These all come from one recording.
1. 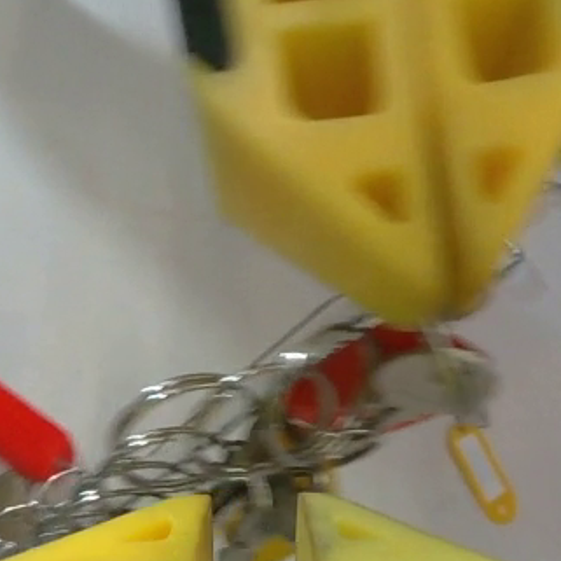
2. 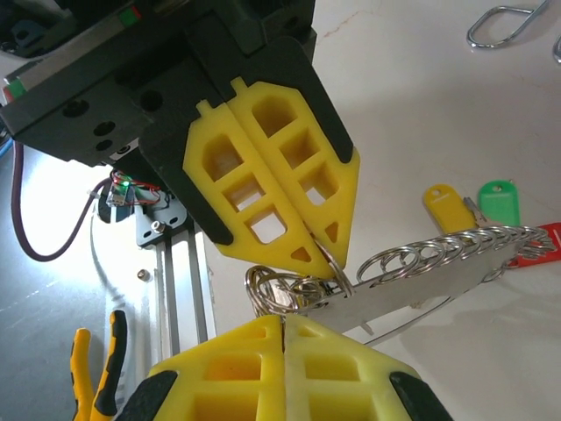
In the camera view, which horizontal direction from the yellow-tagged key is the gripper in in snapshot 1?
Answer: left
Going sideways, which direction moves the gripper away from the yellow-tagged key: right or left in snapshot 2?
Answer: left
